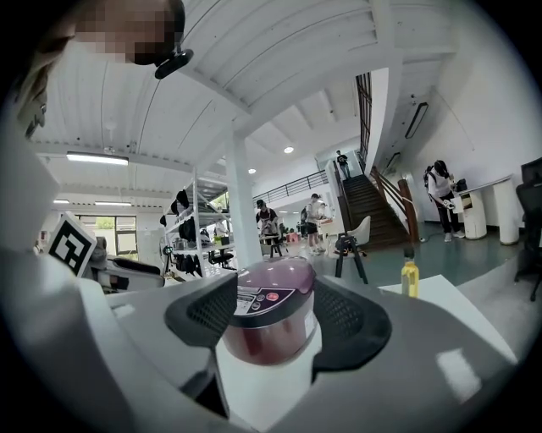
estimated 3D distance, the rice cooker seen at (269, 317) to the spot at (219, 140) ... 7.7 feet
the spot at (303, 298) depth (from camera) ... 0.8 feet
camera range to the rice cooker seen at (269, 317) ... 0.6 feet
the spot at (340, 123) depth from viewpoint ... 17.6 feet
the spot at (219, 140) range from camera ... 6.1 feet
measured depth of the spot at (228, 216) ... 5.4 feet
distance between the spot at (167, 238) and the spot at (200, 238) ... 6.2 feet
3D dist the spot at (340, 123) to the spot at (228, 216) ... 23.7 feet
